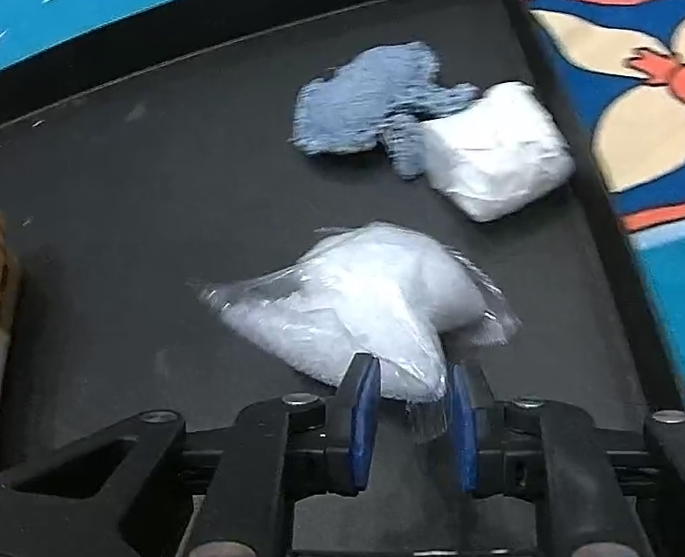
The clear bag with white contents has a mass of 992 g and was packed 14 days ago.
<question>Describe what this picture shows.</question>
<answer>A two-fingered gripper reaches toward several soft-looking items lying on a black surface with a raised rim, beside a brightly coloured patterned covering.</answer>
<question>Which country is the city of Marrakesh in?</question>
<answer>Marrakesh is in Morocco.</answer>
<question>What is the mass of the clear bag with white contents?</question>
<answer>The clear bag with white contents has a mass of 992 g.</answer>
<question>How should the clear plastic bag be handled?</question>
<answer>Grip gently to avoid tearing it.</answer>
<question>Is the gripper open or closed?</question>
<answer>The gripper is open.</answer>
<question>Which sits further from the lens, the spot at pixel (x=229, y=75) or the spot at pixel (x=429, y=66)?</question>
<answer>spot at pixel (x=229, y=75)</answer>
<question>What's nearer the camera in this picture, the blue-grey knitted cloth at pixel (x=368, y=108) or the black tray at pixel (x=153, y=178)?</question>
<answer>blue-grey knitted cloth</answer>
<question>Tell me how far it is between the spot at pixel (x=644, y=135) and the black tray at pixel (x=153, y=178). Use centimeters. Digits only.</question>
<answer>19.8</answer>
